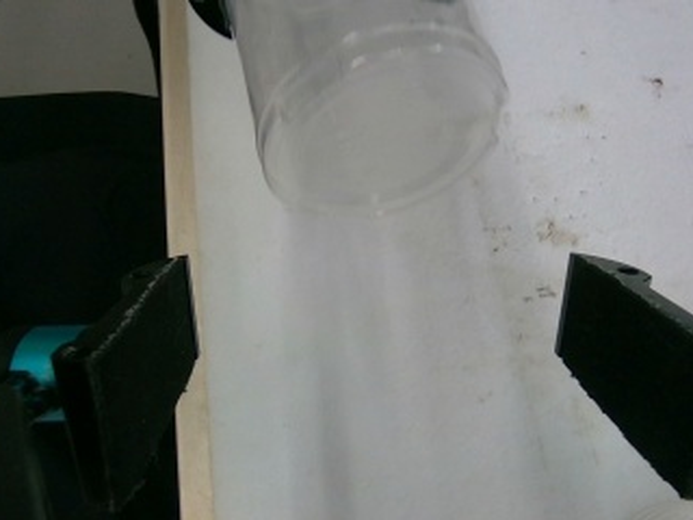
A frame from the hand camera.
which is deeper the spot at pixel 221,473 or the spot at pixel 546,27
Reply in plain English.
The spot at pixel 546,27, by depth.
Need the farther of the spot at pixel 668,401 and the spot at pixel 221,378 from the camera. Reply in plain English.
The spot at pixel 221,378.
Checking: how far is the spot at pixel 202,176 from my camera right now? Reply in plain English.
Roughly 23.4 cm.
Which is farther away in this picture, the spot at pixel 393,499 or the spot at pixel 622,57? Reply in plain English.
The spot at pixel 622,57 is more distant.
